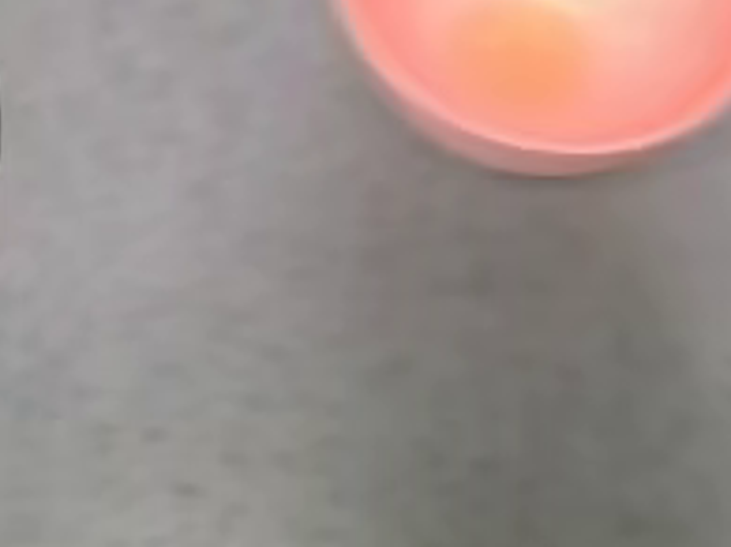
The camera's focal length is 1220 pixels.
- depth to point [260, 507]: 40.2 cm.
- point [260, 50] depth value: 45.9 cm.
- lens-to-point [230, 181] distance: 43.9 cm.
- distance camera to point [429, 376]: 42.1 cm.
- spatial distance point [129, 428] to point [260, 50]: 15.1 cm.
- camera depth of point [144, 324]: 41.9 cm.
- point [129, 428] z-depth: 40.6 cm.
- point [249, 5] camera distance: 46.5 cm.
